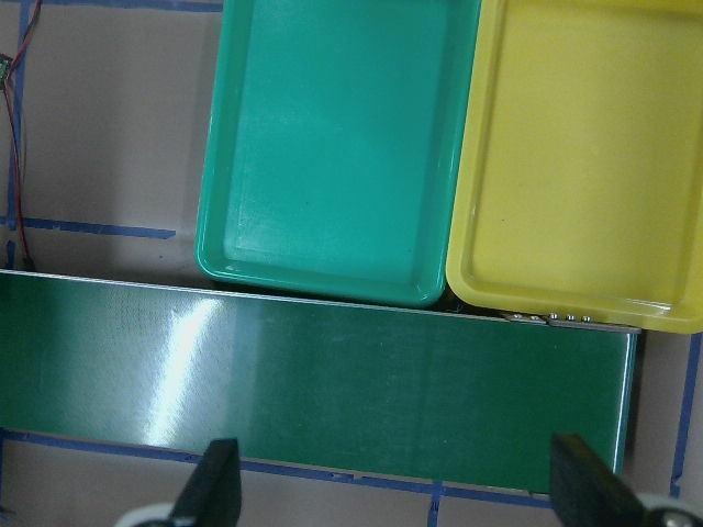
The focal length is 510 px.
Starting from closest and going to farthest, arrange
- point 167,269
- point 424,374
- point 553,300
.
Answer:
point 424,374 < point 553,300 < point 167,269

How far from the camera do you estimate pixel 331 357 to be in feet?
1.51

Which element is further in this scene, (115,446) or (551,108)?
(115,446)

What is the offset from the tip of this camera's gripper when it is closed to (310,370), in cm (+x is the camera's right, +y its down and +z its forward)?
(-5.1, 3.9, 30.2)

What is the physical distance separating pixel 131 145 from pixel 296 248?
20.9 centimetres

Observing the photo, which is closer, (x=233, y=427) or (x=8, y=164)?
(x=233, y=427)

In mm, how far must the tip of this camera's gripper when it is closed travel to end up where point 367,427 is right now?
314

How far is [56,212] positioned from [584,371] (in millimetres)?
555

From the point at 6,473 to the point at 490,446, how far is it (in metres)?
0.53

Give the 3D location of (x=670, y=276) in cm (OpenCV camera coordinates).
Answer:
(31.4, 1.2, 50.5)

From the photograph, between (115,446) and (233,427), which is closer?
(233,427)

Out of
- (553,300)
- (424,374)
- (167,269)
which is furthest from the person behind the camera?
(167,269)

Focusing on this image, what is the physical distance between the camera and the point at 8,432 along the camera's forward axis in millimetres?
564

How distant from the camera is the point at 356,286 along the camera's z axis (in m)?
0.52

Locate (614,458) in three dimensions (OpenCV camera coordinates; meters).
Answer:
(0.228, 0.171, 0.445)

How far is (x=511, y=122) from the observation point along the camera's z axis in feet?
1.68

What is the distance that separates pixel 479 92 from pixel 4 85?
503mm

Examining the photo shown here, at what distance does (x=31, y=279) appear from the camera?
1.564 ft

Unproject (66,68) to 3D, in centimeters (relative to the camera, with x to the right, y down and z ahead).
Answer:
(-30.8, -20.9, 54.5)

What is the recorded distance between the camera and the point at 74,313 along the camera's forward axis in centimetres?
47.5

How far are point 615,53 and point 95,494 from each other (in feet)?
2.35

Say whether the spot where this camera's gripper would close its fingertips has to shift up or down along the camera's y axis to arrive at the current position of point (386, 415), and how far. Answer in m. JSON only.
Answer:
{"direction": "down", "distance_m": 0.079}

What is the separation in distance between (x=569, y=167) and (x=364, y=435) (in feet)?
1.08

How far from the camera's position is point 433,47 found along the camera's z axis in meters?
0.51

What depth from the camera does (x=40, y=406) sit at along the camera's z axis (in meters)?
0.48

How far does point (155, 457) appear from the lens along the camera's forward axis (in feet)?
1.82

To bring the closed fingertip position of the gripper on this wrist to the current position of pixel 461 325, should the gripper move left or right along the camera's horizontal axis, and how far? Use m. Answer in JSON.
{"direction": "right", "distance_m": 0.084}
